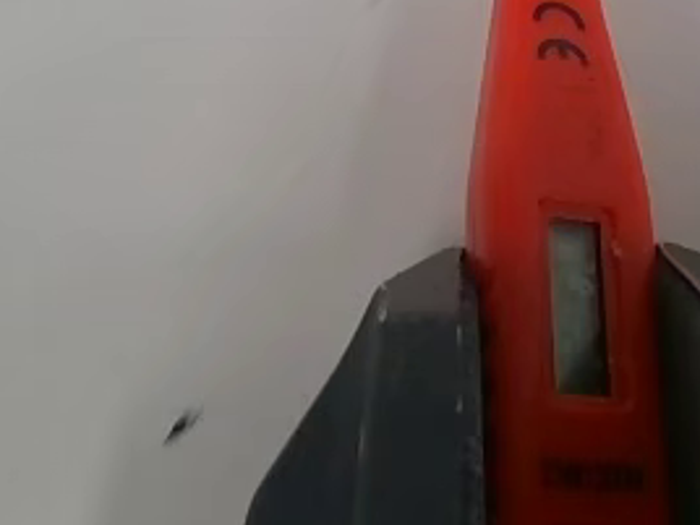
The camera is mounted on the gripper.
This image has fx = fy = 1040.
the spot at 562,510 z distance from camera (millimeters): 78
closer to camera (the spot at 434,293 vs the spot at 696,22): spot at 434,293
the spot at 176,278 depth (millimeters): 106
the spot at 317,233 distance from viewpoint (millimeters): 104
